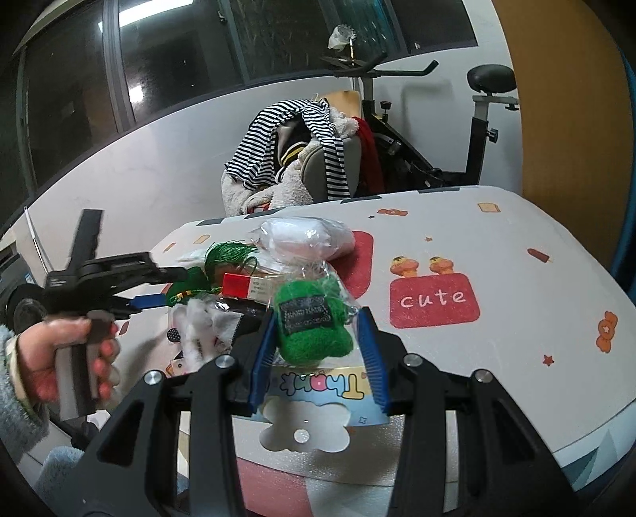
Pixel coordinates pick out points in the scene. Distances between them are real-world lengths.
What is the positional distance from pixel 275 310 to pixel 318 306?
0.02 metres

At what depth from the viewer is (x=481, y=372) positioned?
6.7 cm

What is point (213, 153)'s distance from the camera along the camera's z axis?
3.492 feet

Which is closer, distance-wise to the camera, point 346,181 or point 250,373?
point 250,373

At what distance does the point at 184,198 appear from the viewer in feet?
3.47

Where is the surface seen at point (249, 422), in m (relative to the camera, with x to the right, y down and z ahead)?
(-0.057, 0.139, 0.163)

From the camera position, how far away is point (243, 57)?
1058 millimetres

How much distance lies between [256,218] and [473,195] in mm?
517

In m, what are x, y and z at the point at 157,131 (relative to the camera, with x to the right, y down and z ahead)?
(-0.771, -0.591, 0.873)

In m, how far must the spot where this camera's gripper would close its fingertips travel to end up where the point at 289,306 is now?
0.03

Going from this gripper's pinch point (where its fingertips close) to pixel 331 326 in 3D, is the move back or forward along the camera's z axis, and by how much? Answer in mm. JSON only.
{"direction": "back", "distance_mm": 21}

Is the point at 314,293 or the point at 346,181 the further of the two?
the point at 346,181

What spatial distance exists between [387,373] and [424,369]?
1.4cm

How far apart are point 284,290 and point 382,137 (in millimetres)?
1122

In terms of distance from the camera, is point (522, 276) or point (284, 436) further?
point (522, 276)

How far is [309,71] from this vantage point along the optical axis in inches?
50.64

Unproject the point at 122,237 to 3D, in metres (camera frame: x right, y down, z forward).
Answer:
(-0.973, -0.086, 0.928)

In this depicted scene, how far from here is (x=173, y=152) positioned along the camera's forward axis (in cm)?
95.6

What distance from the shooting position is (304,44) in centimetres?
125.6

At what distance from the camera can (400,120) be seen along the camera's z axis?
3.948 ft

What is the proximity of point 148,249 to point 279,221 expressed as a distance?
1090mm

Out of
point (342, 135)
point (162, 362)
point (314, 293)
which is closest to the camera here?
point (314, 293)

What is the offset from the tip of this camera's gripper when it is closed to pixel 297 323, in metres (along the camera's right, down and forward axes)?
(-0.010, -0.006, -0.022)

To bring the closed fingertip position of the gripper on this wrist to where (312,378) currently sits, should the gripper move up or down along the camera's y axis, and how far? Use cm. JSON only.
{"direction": "down", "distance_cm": 1.8}

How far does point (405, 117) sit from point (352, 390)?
56.65 inches

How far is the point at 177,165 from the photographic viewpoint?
0.99 m

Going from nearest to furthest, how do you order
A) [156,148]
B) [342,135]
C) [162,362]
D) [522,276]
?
[522,276], [162,362], [342,135], [156,148]
